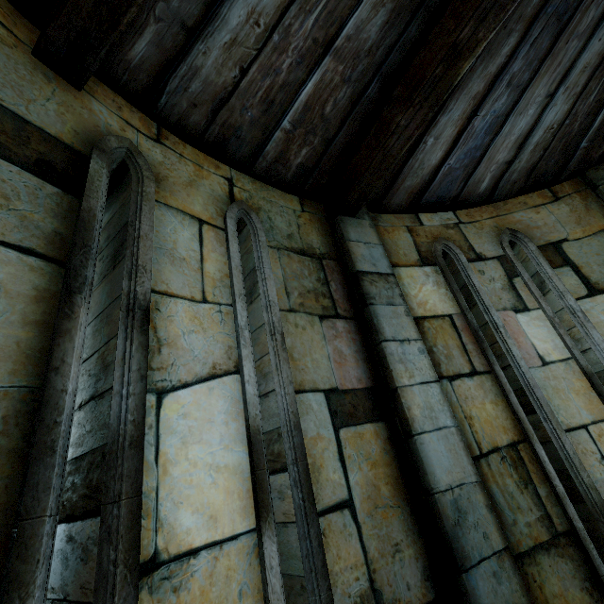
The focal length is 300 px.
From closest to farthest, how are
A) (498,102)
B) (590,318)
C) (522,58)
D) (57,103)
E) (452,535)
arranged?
(57,103) → (452,535) → (522,58) → (498,102) → (590,318)

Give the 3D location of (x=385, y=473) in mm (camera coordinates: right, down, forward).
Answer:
(570, 1170, 2062)

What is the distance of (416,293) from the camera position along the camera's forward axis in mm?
3215

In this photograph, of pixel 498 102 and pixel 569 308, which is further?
pixel 569 308

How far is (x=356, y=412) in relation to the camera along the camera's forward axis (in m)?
2.20

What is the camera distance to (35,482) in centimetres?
94

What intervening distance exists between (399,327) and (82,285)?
2317 mm

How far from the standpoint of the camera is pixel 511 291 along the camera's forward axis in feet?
11.2

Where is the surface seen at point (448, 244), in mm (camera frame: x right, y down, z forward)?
(1767, -688, 3637)

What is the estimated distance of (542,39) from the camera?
2367 mm

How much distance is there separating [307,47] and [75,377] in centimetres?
245

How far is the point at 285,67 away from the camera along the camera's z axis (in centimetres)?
219

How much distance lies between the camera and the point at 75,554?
112 cm

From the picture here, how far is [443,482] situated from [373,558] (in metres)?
0.70

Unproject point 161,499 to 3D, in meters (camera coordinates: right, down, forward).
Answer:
(-0.57, 0.81, 1.23)

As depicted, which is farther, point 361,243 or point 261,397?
point 361,243

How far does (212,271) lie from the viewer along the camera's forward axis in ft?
6.69

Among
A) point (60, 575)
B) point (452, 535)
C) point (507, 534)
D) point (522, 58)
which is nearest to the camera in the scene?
point (60, 575)

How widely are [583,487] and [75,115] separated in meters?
4.50

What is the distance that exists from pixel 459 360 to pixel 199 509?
8.34 feet

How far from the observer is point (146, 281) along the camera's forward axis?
1.59 m

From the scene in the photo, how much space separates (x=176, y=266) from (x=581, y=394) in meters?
3.74
